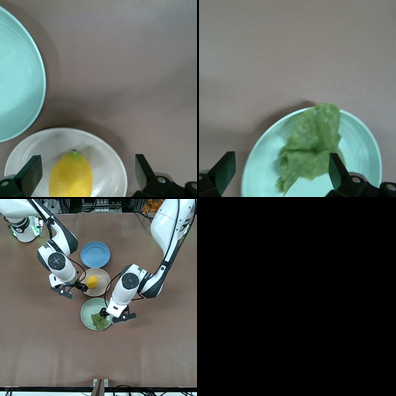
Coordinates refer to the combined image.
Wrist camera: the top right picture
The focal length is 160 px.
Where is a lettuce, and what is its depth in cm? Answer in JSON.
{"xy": [314, 139], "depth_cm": 19.4}
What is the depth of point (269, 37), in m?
0.215
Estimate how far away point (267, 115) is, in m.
0.218
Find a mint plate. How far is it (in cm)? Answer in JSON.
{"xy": [361, 139], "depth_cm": 21.9}
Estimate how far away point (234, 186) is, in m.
0.213
